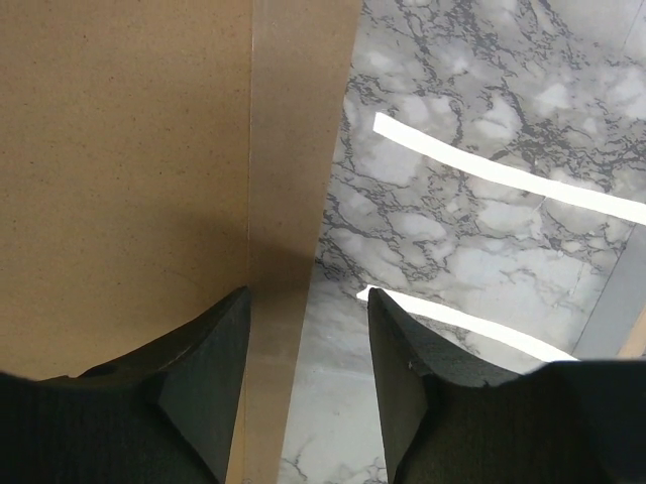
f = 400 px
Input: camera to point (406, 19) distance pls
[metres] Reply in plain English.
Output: 0.135 meters, roughly.
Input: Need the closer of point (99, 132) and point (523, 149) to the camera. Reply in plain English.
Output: It's point (99, 132).
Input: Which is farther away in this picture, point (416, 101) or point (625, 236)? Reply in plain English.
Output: My answer is point (625, 236).
